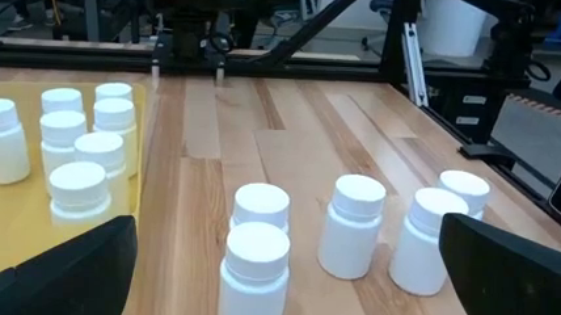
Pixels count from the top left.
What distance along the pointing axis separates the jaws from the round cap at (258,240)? Looks like 0.111 meters.
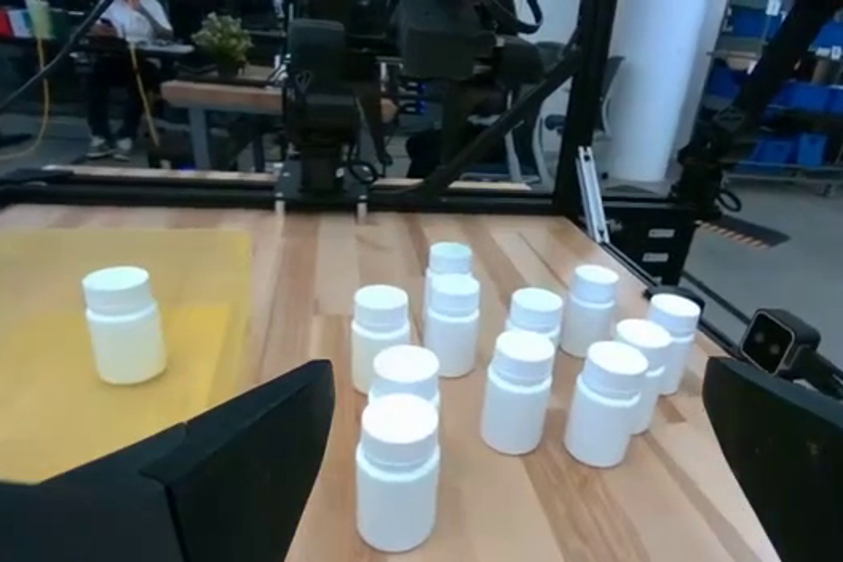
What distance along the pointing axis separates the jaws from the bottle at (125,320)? Looks like 0.197 meters.
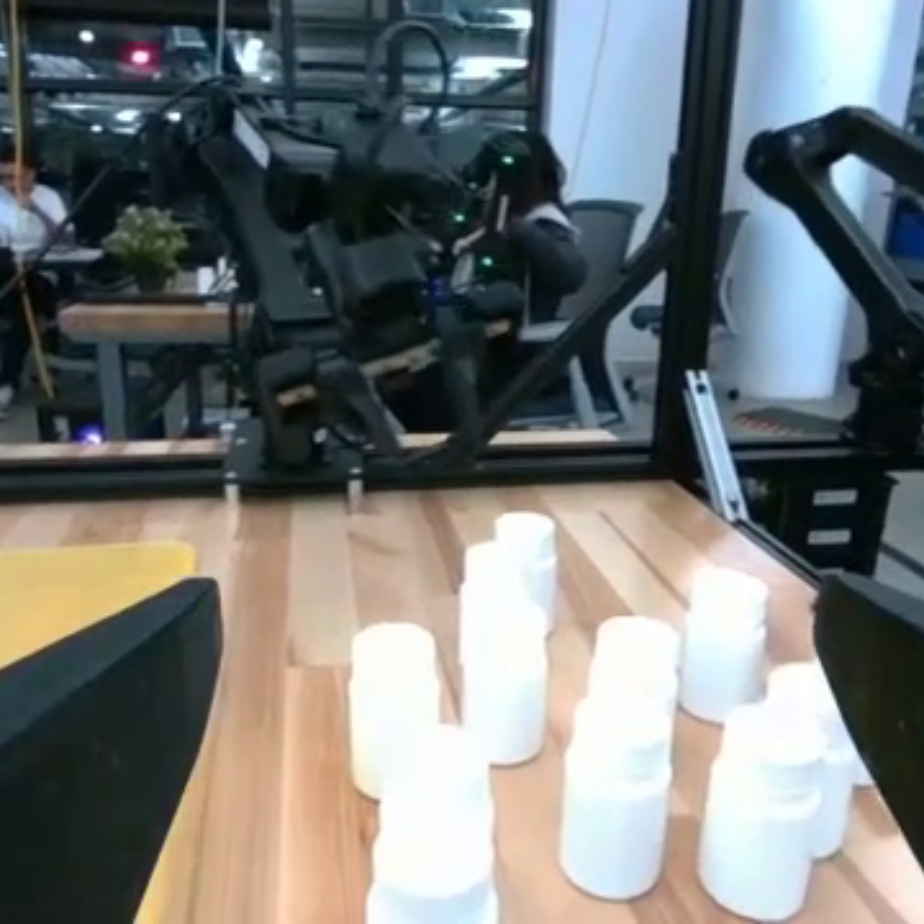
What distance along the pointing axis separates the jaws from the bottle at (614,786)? Looks like 0.149 meters.
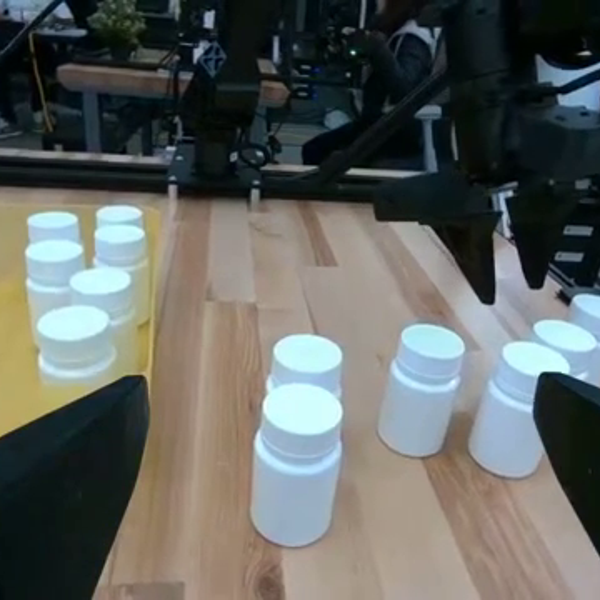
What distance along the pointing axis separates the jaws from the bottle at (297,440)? Looks like 0.097 meters.
